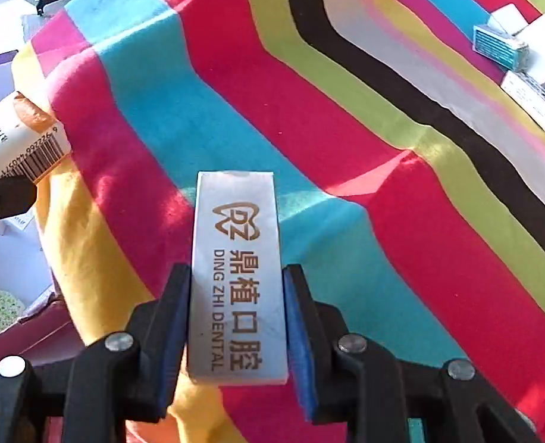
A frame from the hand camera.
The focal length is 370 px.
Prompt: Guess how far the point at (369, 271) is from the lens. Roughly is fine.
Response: 17 centimetres.

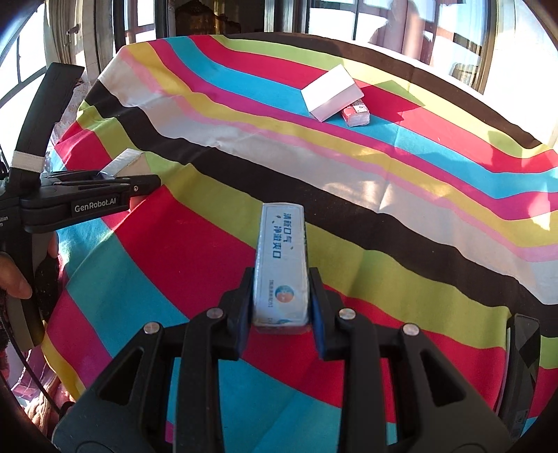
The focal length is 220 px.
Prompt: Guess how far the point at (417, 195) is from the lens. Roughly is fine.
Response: 20 centimetres.

